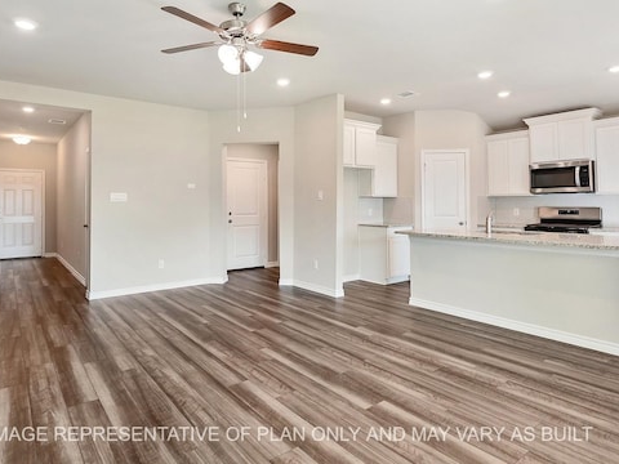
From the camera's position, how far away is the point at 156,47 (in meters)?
3.54

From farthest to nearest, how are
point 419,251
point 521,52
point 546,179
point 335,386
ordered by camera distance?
point 546,179 > point 419,251 > point 521,52 > point 335,386

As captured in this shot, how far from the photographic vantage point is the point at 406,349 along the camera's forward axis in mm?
3355

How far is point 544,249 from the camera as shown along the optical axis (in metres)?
3.68

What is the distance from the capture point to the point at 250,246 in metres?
7.63

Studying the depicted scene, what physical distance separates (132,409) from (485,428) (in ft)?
6.80

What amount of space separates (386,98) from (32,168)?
8.29 meters

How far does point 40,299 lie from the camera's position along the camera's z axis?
498cm

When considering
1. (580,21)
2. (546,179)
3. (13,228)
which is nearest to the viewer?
(580,21)

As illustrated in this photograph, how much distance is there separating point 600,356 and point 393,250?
10.2 ft

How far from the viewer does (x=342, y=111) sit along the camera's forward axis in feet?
17.4

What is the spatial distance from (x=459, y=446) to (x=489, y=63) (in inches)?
150

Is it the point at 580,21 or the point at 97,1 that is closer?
the point at 97,1

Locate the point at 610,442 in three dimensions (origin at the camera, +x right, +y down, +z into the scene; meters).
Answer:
(1.56, 1.10, 2.08)

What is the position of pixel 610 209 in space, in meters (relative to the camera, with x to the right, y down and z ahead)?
(4.17, -0.31, 5.57)

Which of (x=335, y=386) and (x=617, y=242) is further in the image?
(x=617, y=242)

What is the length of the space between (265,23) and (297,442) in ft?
8.55

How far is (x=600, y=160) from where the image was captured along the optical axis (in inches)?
211

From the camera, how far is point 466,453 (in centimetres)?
197

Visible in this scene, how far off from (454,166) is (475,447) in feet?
16.2

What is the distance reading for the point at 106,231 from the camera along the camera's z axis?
16.9ft

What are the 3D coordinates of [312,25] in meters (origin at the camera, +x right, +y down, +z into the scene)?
(0.02, -1.72, 3.20)

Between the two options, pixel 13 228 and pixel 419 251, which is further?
pixel 13 228
